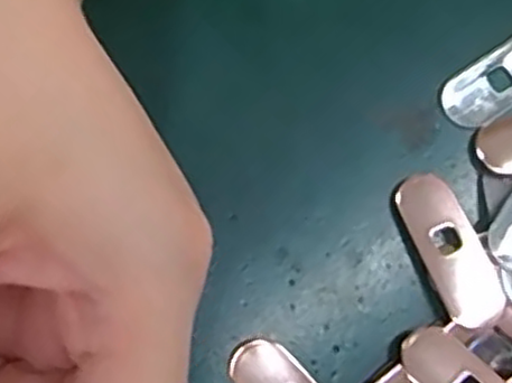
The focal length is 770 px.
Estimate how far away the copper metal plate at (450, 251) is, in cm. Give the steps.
Edges: (410, 177), (491, 325)
Real span ~ 5.4 cm
Apparent span = sqrt((491 - 410)**2 + (325 - 177)**2) = 169 px
Depth = focal length * real span / apparent span = 770 * 5.4 / 169 = 24.6 cm
